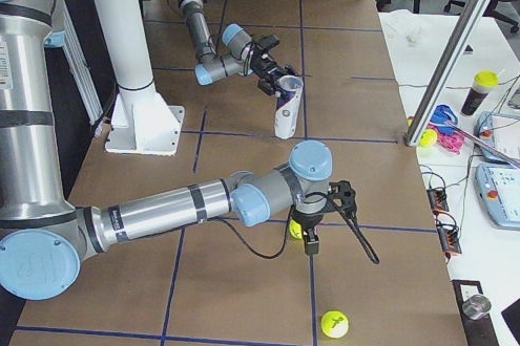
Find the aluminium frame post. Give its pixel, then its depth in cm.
(478, 1), 102.0 cm
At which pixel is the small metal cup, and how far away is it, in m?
(475, 307), 1.074 m
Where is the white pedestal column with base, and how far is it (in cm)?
(142, 123), 137.2 cm
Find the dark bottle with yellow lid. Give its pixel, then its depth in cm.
(483, 81), 156.0 cm
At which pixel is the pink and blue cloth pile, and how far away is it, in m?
(444, 120), 1.649 m
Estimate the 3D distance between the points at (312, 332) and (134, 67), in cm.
95.5
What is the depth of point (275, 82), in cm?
126.1
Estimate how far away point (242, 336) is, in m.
1.02
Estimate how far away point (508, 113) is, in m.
1.70
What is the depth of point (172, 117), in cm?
143.8
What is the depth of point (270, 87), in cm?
126.0
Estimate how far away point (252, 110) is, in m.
1.56
